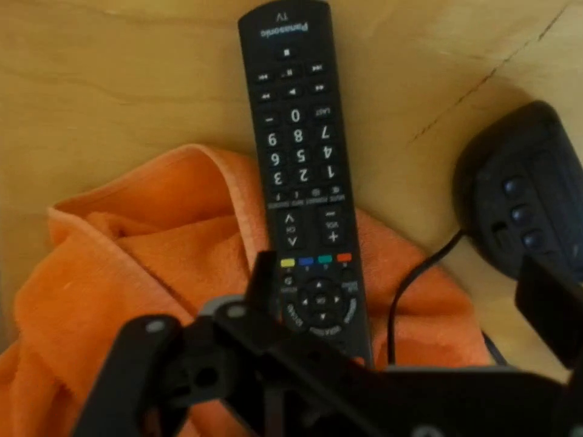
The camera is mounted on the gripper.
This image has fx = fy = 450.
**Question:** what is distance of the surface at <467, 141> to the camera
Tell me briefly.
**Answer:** Estimated at 25.4cm.

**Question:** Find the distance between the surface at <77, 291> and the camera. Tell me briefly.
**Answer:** About 24.6cm.

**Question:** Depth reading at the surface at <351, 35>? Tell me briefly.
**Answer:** Roughly 24.7cm.

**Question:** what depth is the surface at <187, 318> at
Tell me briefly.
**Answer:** Roughly 25.9cm from the viewpoint.

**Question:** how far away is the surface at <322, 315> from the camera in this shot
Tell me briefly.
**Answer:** Looks like 24.2cm.

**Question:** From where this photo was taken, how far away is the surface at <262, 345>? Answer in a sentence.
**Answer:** I'd estimate 9.8cm.

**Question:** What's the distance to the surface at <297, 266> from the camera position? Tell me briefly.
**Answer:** Somewhere near 24.2cm.

